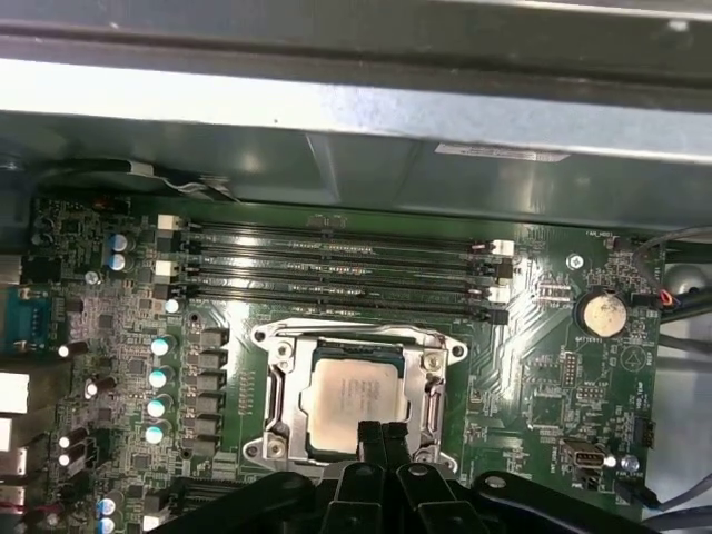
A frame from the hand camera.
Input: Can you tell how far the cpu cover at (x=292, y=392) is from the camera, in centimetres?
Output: It's roughly 20.4cm from the lens.
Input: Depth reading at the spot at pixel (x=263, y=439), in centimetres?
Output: Depth: 20.6cm.
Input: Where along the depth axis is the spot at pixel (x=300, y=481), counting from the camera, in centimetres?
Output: Roughly 10.8cm.
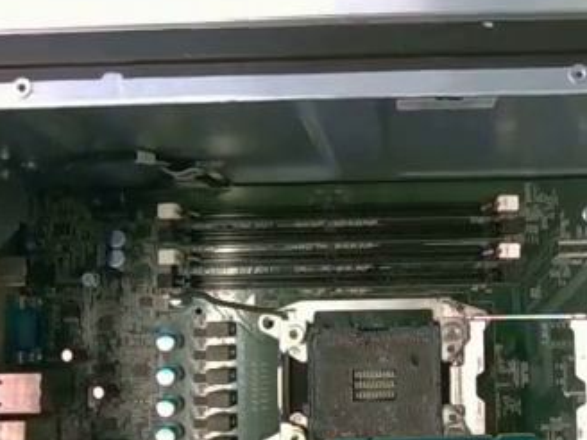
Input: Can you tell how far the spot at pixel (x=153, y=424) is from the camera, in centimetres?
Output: It's roughly 32.3cm from the lens.
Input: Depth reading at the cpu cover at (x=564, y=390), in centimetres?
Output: Depth: 29.7cm.
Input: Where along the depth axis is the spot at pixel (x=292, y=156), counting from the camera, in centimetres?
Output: Roughly 28.6cm.
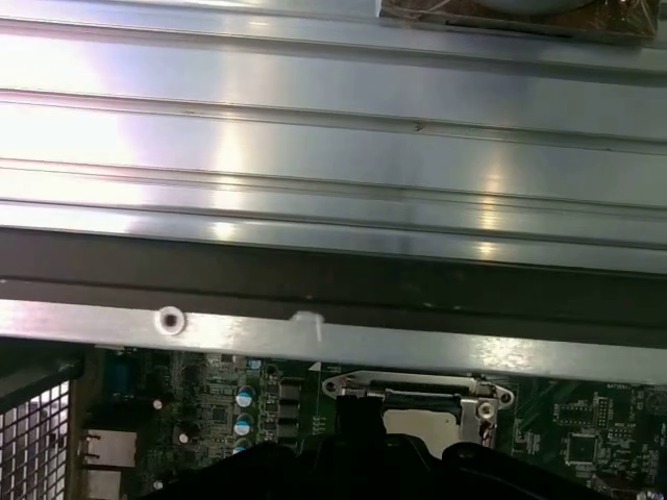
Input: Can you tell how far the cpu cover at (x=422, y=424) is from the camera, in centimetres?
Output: It's roughly 21.3cm from the lens.
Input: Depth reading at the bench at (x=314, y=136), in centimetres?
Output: Depth: 23.5cm.
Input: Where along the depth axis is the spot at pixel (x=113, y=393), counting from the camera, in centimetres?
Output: Roughly 21.0cm.
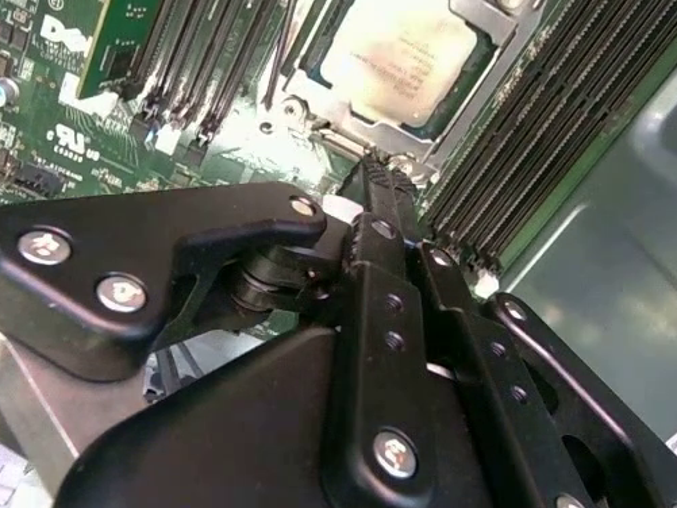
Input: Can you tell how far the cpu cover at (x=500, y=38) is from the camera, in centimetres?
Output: It's roughly 17.5cm from the lens.
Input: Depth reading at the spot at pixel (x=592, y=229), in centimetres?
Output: Depth: 19.8cm.
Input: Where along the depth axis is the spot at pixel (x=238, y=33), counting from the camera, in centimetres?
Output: Roughly 17.9cm.
